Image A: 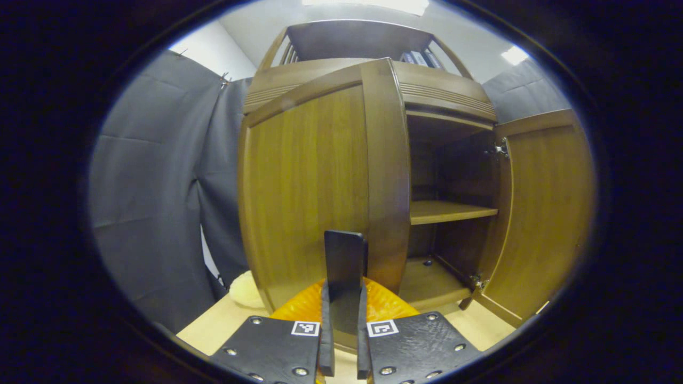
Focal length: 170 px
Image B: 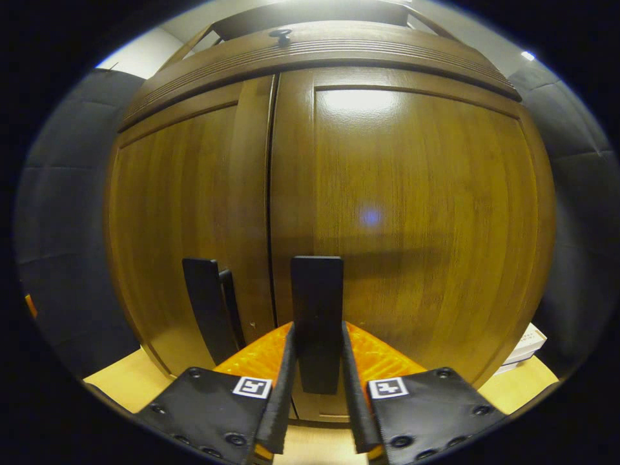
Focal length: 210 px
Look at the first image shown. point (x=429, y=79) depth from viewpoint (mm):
258
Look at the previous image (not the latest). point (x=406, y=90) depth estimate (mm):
257
